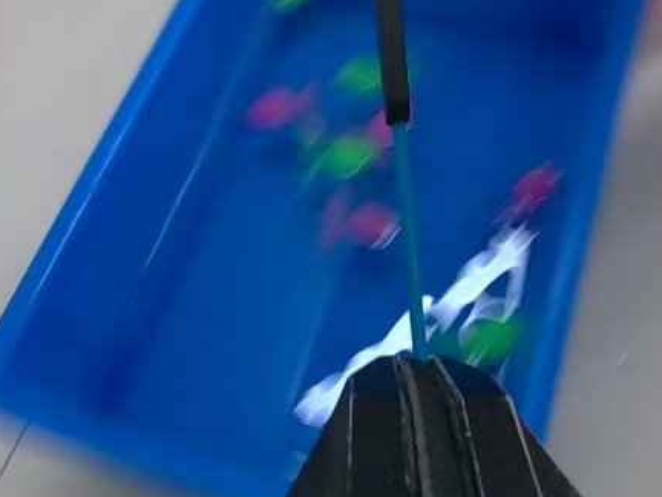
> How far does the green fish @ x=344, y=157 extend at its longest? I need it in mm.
~37 millimetres.
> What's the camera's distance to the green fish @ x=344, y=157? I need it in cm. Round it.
~29 centimetres.
